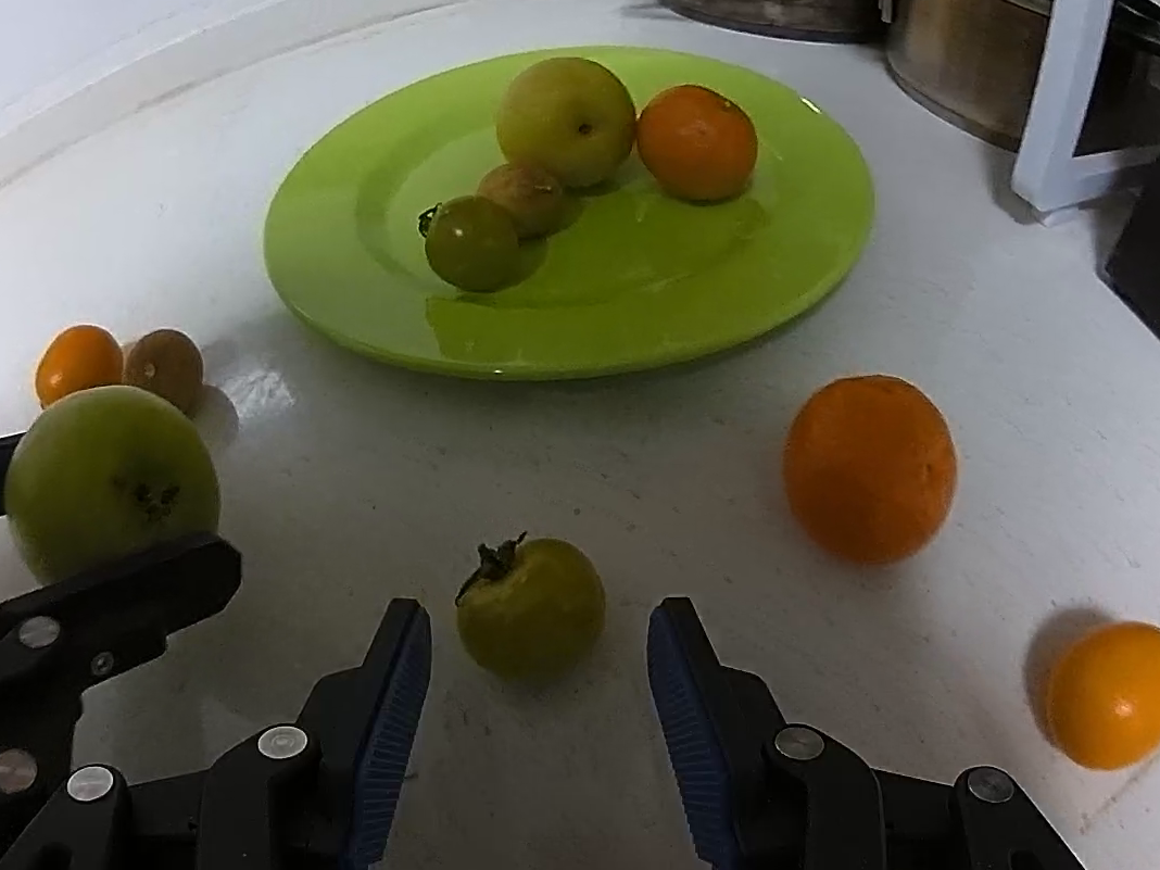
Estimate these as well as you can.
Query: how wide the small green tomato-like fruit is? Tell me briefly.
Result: Around 27 millimetres across.
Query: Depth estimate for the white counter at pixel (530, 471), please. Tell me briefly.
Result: It's roughly 167 millimetres from the lens.
